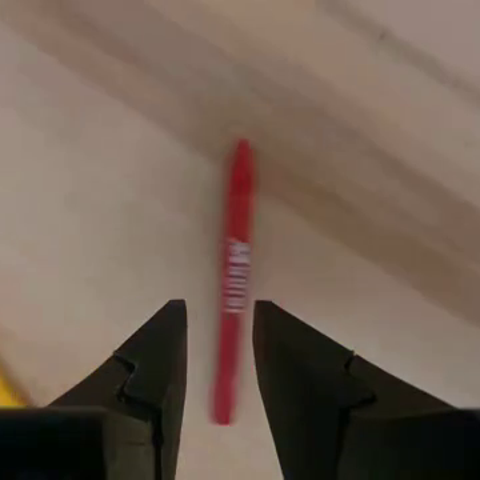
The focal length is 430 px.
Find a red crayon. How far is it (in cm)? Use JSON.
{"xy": [242, 182], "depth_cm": 12.5}
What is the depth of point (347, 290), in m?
0.127
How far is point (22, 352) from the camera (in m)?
0.154
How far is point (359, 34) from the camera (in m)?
0.113
